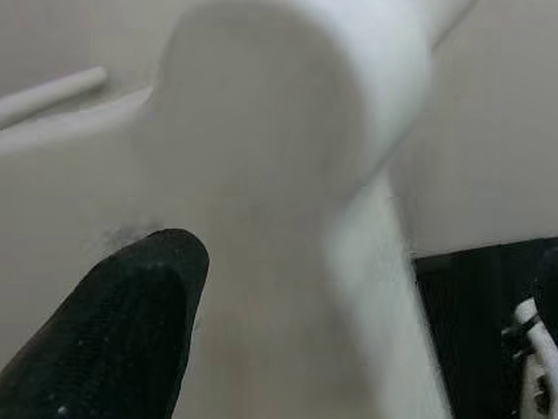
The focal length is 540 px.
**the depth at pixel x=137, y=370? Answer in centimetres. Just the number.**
7.3

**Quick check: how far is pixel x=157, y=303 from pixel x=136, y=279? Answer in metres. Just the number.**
0.005

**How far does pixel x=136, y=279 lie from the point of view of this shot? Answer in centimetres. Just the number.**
8.0

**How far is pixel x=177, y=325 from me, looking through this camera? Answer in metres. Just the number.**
0.086

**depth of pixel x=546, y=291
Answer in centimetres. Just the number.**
9.4

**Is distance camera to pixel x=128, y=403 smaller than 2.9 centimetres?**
no

